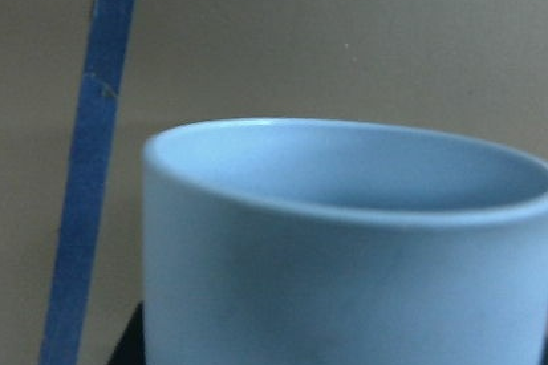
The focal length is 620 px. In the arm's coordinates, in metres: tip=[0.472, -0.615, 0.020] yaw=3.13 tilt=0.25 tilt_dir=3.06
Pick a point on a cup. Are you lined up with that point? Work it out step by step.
Cup: pixel (342, 268)
Going straight down, the gripper lands at: (297, 285)
Offset right in the picture ~ -0.012 m, after correcting for the viewing angle (in raw pixels, the point is right of the landing spot)
Offset up in the picture ~ 0.036 m
Picture right, in the arm's axes = (cos(yaw), sin(yaw)) = (cos(3.13), sin(3.13)) = (-1.000, 0.012)
Picture up, in the arm's axes = (-sin(yaw), cos(yaw)) = (-0.012, -1.000)
Move = offset right * picture right + offset up * picture up = -0.012 * (-1.000, 0.012) + 0.036 * (-0.012, -1.000) = (0.012, -0.036) m
Goal = tip + move = (0.472, -0.615) + (0.012, -0.036) = (0.484, -0.651) m
Length of the move = sqrt(0.012**2 + (-0.036)**2) = 0.038 m
Lined up (within 0.02 m)? 0.038 >= 0.02, so no
